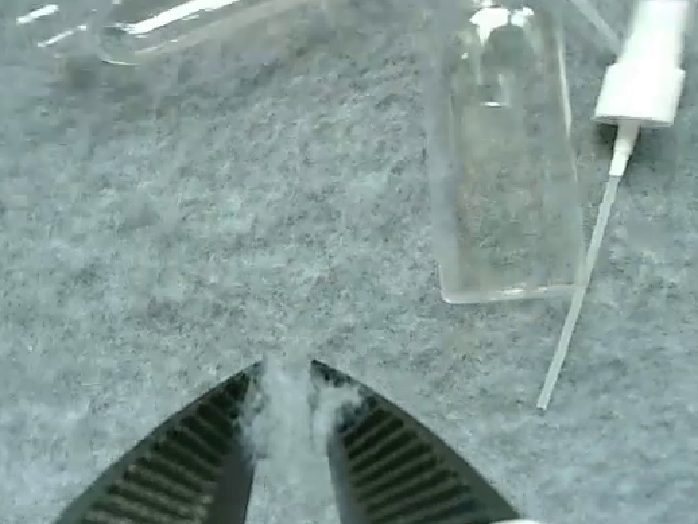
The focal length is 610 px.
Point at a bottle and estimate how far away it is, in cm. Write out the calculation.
Pixel: (505, 195)
Endpoints: (429, 137), (568, 127)
Size in pixels = √((568 − 429)² + (137 − 127)²) = 139 px
True size ≈ 4.6 cm
Depth = focal length × true size ÷ size in pixels = 610 × 4.6 ÷ 139 = 20.2 cm
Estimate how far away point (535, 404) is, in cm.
20.3
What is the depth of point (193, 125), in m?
0.216
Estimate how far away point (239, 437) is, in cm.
11.2
